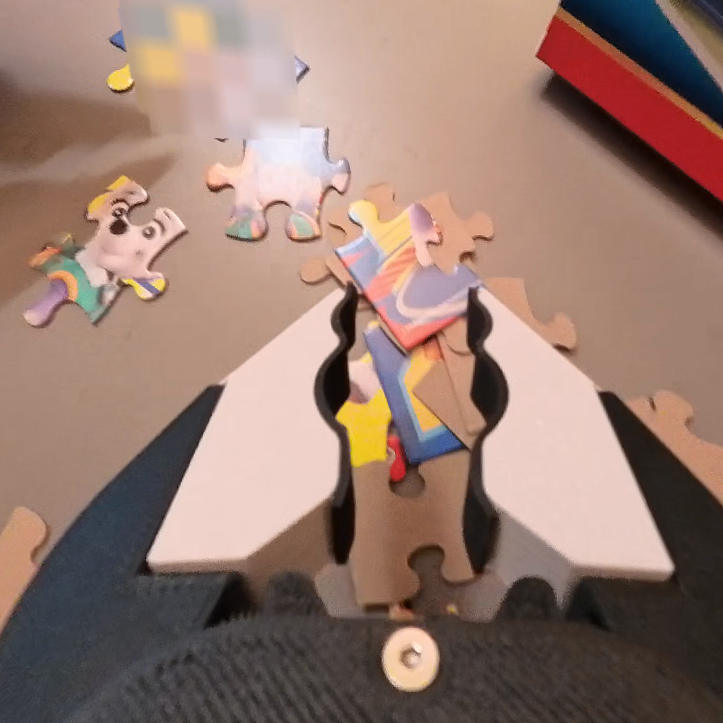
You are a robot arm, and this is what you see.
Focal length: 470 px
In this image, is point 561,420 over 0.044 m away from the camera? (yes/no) Yes
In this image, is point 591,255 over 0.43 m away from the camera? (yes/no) No
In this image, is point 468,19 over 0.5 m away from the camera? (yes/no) No
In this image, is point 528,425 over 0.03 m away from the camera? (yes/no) Yes
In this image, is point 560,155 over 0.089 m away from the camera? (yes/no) Yes
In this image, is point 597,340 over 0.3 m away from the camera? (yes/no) No
